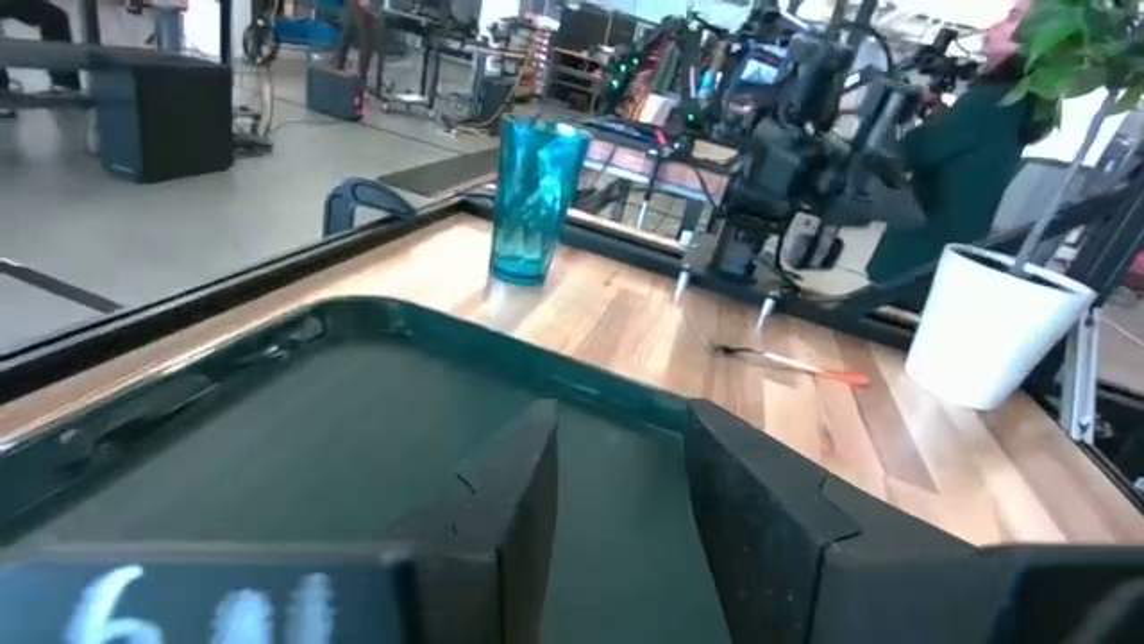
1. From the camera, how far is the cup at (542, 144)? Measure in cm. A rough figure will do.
54
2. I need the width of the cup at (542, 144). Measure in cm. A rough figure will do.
7
